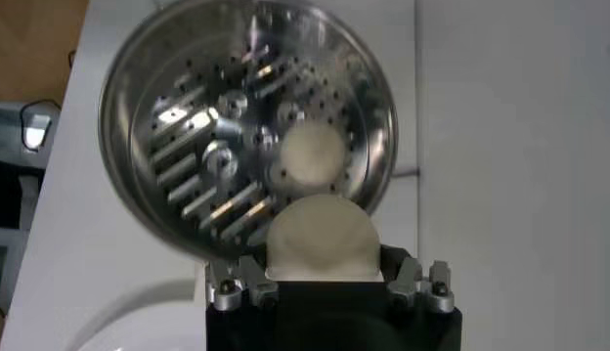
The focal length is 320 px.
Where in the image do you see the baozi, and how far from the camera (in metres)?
(313, 156), 0.350 metres

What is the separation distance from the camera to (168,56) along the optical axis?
377 mm

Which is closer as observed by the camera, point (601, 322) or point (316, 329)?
point (316, 329)

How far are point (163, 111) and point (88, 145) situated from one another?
0.205 metres

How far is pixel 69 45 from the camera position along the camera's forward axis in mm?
1245

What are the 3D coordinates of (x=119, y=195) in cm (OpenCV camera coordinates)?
(-16.2, 1.7, 27.9)

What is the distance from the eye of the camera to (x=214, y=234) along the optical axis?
0.359 metres

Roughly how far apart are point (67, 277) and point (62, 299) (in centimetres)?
3.0

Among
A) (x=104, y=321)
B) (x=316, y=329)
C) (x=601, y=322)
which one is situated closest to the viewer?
(x=316, y=329)

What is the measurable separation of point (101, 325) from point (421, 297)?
0.473m

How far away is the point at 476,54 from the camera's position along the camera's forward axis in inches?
21.63

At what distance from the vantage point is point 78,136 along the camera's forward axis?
48.9 cm

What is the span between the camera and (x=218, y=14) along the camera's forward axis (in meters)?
0.363

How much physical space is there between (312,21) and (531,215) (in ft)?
1.196

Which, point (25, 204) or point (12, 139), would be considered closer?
point (25, 204)

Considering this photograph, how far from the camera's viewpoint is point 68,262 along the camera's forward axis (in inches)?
17.86

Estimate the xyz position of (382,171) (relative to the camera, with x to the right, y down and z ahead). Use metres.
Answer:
(0.081, -0.004, 0.335)

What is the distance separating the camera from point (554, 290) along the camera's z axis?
0.356 meters

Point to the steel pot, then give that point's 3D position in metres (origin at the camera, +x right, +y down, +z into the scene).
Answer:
(156, 111), at (-0.172, -0.074, 0.372)
